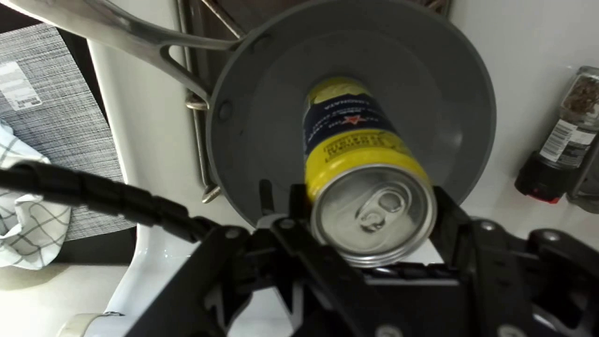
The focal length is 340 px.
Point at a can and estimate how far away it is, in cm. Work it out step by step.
Position in the image: (368, 188)
Edges: (312, 204), (402, 141)
Size in pixels = √((402 − 312)² + (204 − 141)²) = 110 px
Real size ≈ 5.2 cm
Distance = focal length × real size / size in pixels = 340 × 5.2 / 110 = 16.1 cm
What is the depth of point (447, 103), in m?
0.263
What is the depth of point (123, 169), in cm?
34.4
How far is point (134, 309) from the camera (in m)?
0.320
